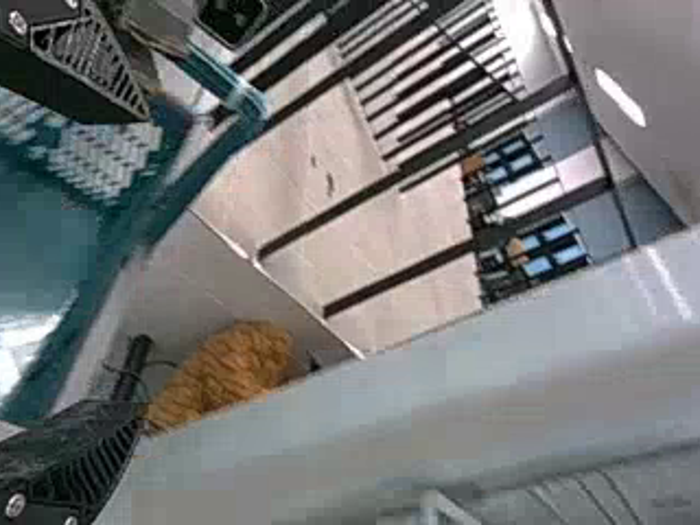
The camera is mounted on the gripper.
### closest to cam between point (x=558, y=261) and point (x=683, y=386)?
Point (x=683, y=386).

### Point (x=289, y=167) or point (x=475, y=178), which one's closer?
Point (x=289, y=167).

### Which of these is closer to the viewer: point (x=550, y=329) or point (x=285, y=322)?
Point (x=550, y=329).

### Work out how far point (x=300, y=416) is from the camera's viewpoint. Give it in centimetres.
24 cm.

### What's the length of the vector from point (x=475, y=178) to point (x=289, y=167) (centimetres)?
418 cm.

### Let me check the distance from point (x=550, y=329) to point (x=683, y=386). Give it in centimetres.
6 cm.

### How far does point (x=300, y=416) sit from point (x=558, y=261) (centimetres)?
540 cm.

